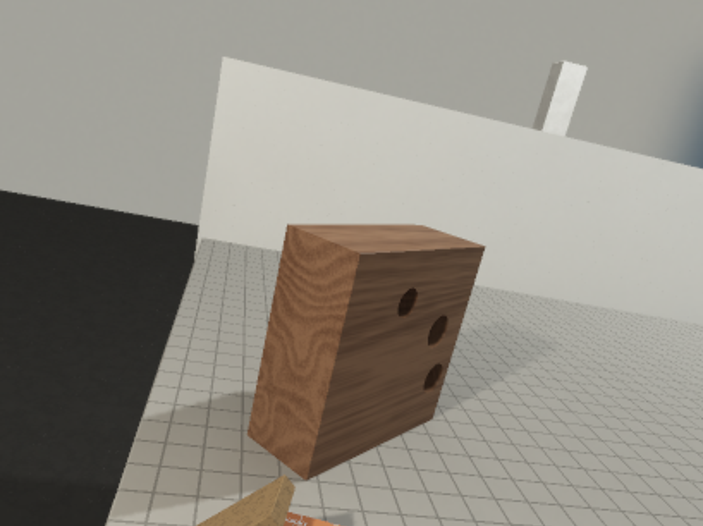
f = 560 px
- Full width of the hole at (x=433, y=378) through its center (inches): 1.3 inches
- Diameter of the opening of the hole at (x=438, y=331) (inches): 1.4 inches
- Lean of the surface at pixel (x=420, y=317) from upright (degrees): 1 degree
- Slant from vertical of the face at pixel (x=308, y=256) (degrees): 0 degrees
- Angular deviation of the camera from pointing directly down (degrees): 77 degrees
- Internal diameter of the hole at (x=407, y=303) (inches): 1.1 inches
